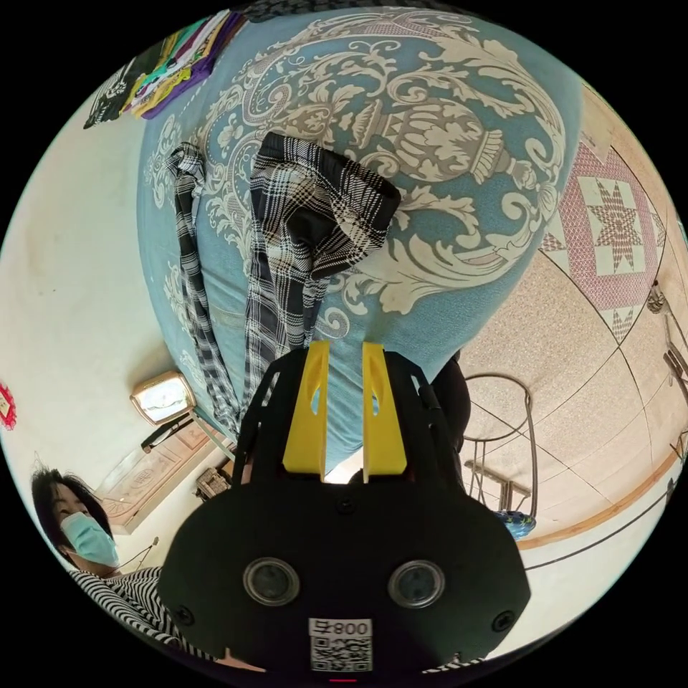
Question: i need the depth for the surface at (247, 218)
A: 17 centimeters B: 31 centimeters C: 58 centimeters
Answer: A

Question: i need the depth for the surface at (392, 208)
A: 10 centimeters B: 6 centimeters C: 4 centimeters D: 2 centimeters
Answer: A

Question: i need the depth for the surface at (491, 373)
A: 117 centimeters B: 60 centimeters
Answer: B

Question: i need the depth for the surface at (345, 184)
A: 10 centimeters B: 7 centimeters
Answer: A

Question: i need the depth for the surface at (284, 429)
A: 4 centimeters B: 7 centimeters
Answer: B

